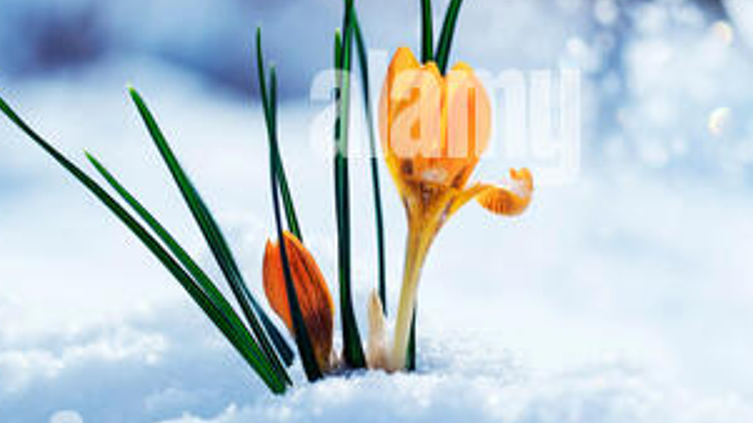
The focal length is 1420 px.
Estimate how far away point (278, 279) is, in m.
0.312
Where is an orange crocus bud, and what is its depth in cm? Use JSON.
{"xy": [306, 294], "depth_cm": 31.1}
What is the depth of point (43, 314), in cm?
40.0
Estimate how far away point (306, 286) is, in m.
0.311
